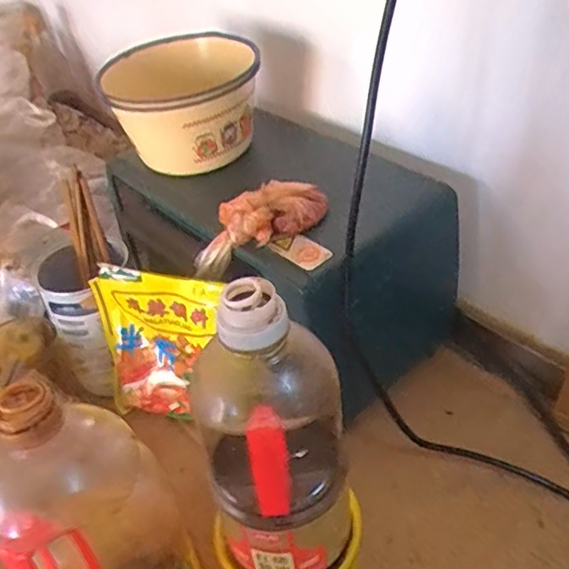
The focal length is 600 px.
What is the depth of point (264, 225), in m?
0.506
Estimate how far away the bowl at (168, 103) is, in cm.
63.2
